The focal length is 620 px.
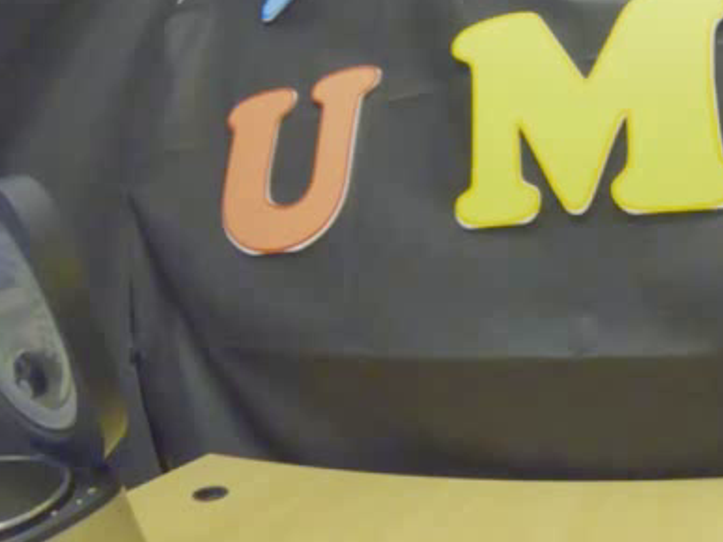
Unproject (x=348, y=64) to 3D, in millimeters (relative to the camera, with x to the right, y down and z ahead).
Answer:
(-52, -361, 942)

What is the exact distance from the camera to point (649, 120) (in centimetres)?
60.8

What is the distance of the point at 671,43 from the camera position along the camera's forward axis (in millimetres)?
596

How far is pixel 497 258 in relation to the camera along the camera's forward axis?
0.723 metres

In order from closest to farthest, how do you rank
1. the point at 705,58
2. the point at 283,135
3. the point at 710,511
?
the point at 710,511
the point at 705,58
the point at 283,135

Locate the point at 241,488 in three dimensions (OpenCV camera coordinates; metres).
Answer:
(-0.202, 0.329, 0.842)

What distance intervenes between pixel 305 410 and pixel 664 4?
30.80 inches

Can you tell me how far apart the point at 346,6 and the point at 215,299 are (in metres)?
0.568

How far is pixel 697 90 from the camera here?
573mm

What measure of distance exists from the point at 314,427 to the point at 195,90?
29.73 inches

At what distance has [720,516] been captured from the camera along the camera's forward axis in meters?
0.482

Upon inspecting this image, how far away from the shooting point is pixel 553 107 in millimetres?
686

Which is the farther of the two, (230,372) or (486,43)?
(230,372)

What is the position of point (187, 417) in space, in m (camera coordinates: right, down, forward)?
(-0.355, 0.279, 1.115)

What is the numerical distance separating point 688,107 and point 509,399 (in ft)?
1.427

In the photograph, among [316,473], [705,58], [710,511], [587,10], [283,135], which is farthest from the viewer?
[283,135]

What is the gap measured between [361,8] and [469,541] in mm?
883

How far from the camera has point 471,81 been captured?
772 millimetres

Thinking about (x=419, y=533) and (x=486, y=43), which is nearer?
(x=419, y=533)

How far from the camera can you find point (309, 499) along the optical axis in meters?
0.760

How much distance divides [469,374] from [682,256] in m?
0.303

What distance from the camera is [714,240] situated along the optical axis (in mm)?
556
